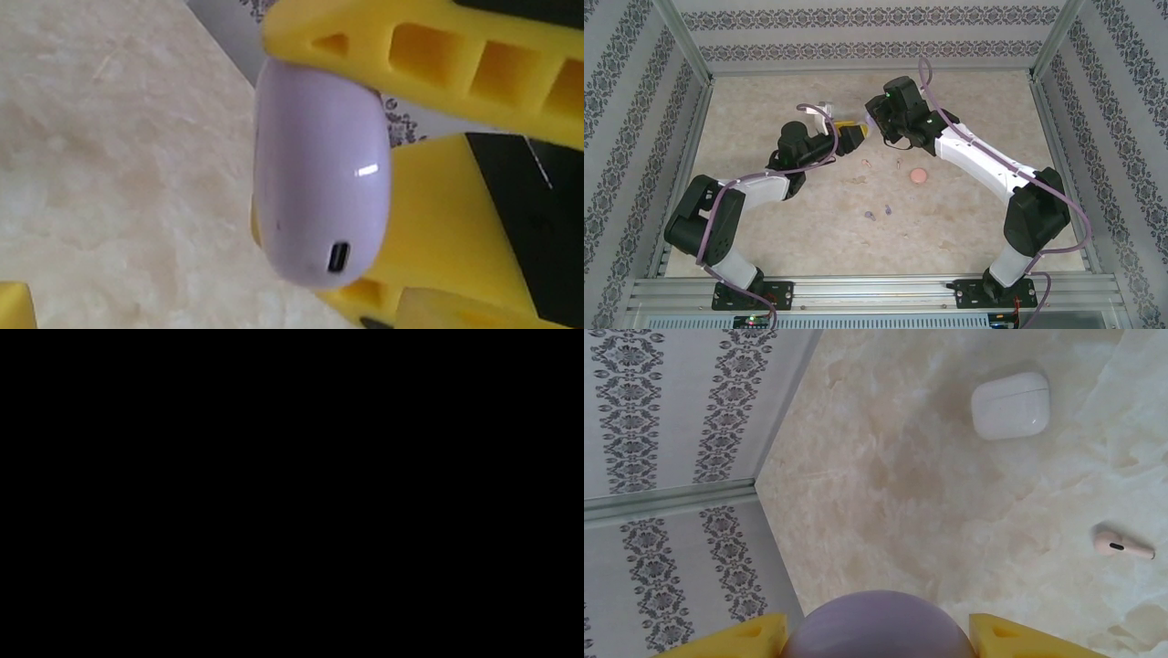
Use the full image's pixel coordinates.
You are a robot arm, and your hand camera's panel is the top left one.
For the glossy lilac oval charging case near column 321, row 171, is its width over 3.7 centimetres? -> No
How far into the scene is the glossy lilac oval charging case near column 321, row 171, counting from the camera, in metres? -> About 0.10 metres
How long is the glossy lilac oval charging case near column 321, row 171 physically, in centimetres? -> About 4 centimetres
